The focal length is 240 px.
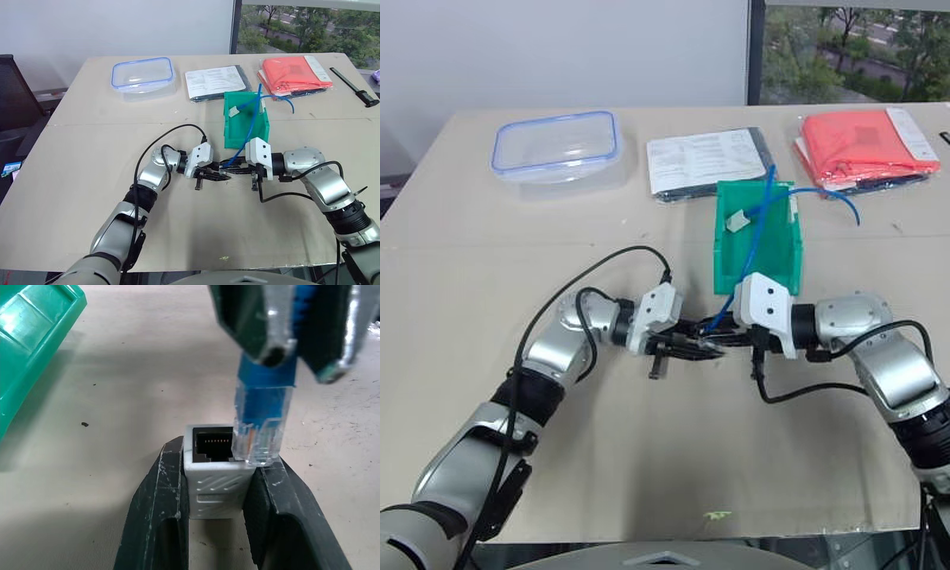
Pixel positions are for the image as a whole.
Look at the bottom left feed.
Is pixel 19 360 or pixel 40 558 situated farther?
pixel 19 360

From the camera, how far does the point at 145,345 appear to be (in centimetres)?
17.4

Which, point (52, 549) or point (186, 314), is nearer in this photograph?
point (52, 549)

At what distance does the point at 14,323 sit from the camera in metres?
0.115

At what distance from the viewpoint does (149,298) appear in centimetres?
24.2

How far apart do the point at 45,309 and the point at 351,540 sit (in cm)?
18.6

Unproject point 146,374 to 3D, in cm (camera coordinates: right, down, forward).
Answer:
(-2.8, -3.5, 14.9)

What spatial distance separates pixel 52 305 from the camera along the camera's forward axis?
0.458 feet

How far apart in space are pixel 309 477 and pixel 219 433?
0.051 meters

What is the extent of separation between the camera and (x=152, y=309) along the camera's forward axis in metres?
0.223

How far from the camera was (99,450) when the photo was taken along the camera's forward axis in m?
0.107

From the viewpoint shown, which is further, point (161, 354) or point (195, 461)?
point (161, 354)

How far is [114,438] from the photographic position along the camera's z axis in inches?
4.41

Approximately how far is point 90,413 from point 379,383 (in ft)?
0.599

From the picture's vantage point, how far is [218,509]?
0.081 metres

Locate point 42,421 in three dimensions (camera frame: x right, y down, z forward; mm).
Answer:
(-75, -4, 118)

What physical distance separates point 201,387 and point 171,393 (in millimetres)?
19
